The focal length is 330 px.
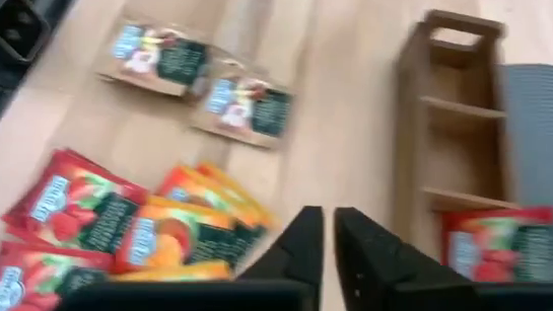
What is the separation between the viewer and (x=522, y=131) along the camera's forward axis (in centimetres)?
30.5

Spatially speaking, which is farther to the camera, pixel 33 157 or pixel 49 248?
pixel 33 157

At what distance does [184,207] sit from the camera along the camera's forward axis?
244 millimetres

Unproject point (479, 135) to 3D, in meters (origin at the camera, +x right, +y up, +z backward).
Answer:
(0.174, 0.017, -0.273)

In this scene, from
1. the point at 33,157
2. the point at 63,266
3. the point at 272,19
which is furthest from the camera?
the point at 272,19

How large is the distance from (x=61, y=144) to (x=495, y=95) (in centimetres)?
35.7

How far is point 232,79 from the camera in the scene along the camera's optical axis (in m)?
0.299

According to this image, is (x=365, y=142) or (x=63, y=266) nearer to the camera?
(x=63, y=266)

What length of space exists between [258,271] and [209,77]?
25.9cm

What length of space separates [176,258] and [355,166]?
0.157 m

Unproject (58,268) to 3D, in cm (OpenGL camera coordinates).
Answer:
(-14.4, -7.5, -22.7)

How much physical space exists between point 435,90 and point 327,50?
0.112 meters

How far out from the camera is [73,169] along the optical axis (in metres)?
0.250

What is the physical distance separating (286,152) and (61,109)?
0.618 feet

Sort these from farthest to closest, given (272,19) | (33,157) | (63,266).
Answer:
(272,19), (33,157), (63,266)

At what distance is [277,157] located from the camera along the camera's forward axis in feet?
0.913

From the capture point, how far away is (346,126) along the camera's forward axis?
0.967 feet

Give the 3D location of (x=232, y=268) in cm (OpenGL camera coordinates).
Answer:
(-3.0, -8.0, -23.6)

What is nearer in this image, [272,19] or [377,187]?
[377,187]

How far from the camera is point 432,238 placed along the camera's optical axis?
0.219m

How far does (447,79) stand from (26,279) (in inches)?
14.69

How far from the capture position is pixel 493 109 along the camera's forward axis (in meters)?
0.267

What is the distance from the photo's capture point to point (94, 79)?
0.296 meters
